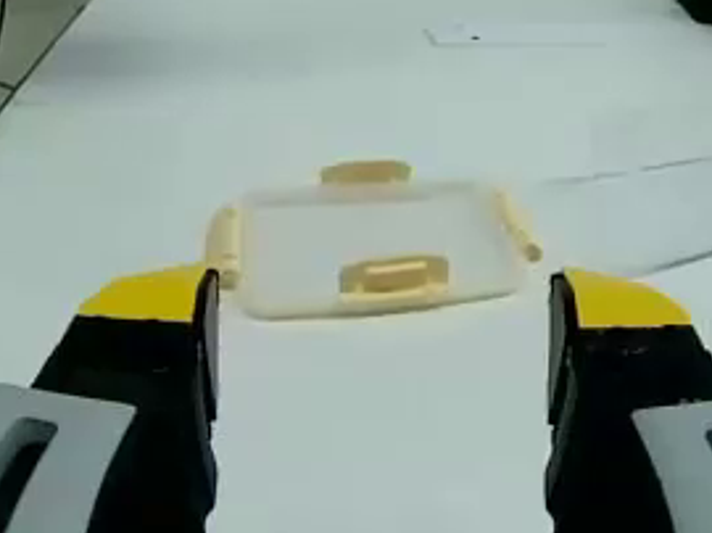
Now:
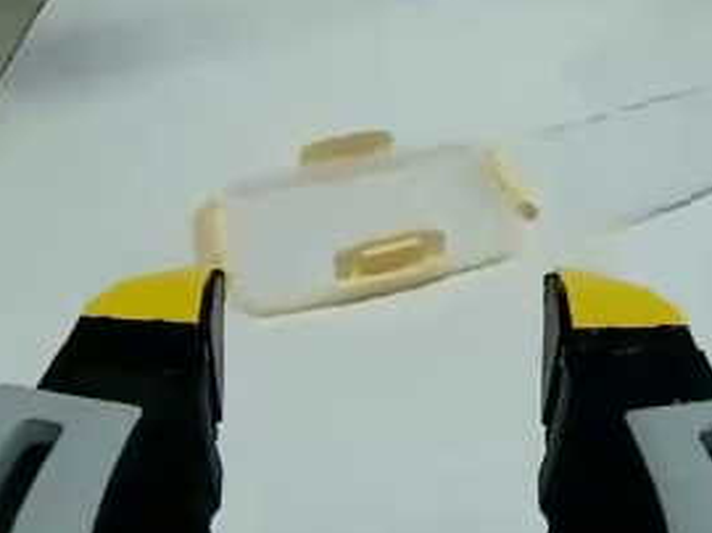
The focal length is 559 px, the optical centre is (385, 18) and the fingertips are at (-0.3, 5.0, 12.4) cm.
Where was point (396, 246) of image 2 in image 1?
[402, 267]
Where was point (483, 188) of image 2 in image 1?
[491, 227]
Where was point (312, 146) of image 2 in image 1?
[333, 168]
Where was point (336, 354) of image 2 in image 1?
[333, 363]
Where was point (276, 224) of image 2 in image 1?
[292, 235]
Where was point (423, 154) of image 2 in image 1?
[437, 188]
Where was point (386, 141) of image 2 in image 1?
[404, 172]
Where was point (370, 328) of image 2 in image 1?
[373, 343]
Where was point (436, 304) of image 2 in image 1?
[438, 328]
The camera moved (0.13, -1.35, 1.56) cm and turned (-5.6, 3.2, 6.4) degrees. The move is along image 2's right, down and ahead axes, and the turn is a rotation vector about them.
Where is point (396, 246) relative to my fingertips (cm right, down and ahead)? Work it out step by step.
In image 1: (402, 267)
Lens distortion: too large to triangulate
Estimated depth ≈ 27.2 cm
Right of the camera ≈ 0.6 cm
Down from the camera ≈ 11.8 cm
From the fingertips = (right, down, depth) - fingertips = (0.6, 11.8, 27.2) - (-0.3, 5.0, 12.4) = (0.9, 6.8, 14.8) cm
Between the fingers? no
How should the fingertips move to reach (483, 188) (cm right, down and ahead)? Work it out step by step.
In image 1: (491, 227)
Lens distortion: too large to triangulate
Estimated depth ≈ 34.5 cm
Right of the camera ≈ 6.3 cm
Down from the camera ≈ 11.0 cm
From the fingertips = (right, down, depth) - fingertips = (6.3, 11.0, 34.5) - (-0.3, 5.0, 12.4) = (6.6, 6.0, 22.1) cm
Between the fingers? no
